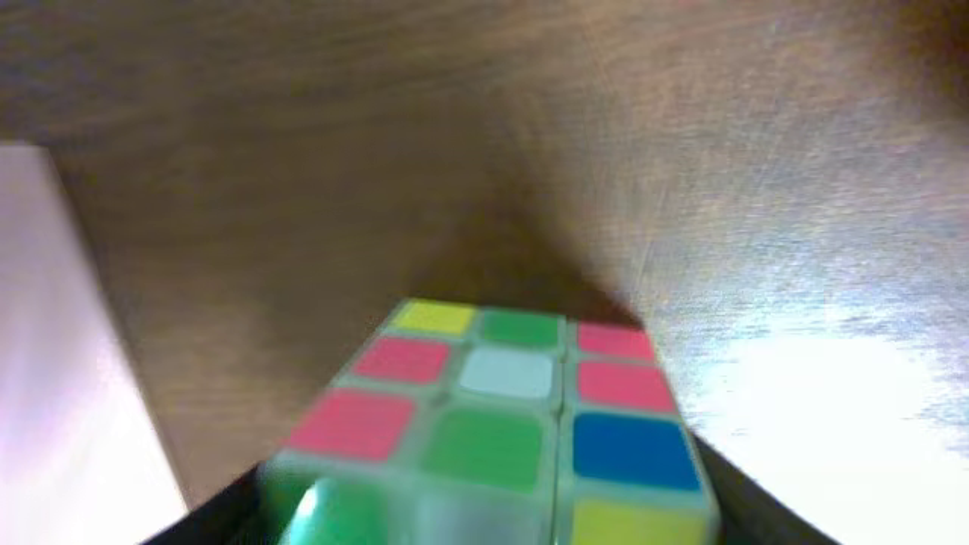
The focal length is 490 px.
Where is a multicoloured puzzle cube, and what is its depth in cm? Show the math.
Pixel: (492, 433)
Endpoints: (303, 422), (680, 422)
Apparent size = 680 - 303 = 377 px
True size ≈ 5.9 cm
Depth = focal length * true size / apparent size = 490 * 5.9 / 377 = 7.7 cm
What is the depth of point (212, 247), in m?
0.117
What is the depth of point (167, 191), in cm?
11.5
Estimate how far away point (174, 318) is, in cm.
12.6
